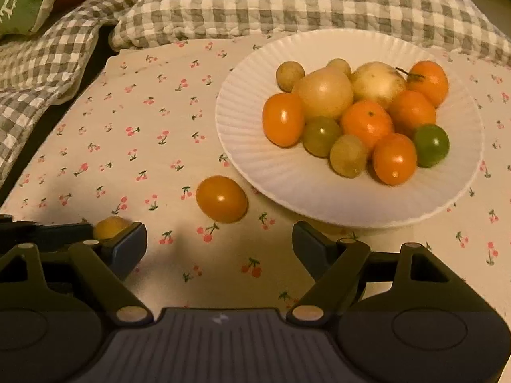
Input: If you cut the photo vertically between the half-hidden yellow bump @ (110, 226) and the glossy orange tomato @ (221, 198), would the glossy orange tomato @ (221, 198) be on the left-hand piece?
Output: no
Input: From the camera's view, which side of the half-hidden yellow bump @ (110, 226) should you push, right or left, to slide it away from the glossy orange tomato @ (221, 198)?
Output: right
